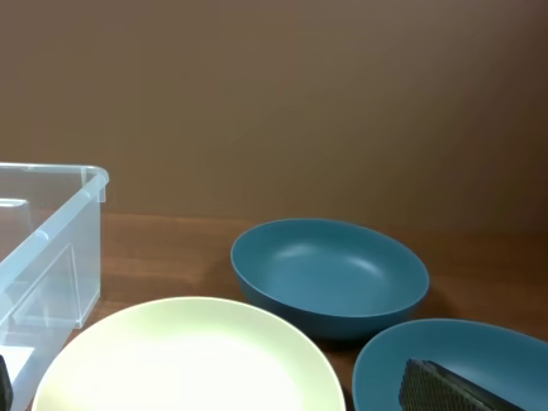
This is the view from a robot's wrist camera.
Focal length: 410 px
[request] Next target the white bowl @ (x=190, y=378): what gripper-frame move gets the fingertips there?
Options: right by 2.3cm / up by 18.8cm / forward by 18.7cm | left by 2.3cm / down by 18.8cm / forward by 18.7cm | right by 2.3cm / down by 18.8cm / forward by 18.7cm | left by 2.3cm / up by 18.8cm / forward by 18.7cm
[reply] left by 2.3cm / down by 18.8cm / forward by 18.7cm
[request] How far does the arm still need to advance before the fingertips are even with the blue bowl @ (x=328, y=273)?
Options: 35.3cm | 24.9cm
[reply] 35.3cm
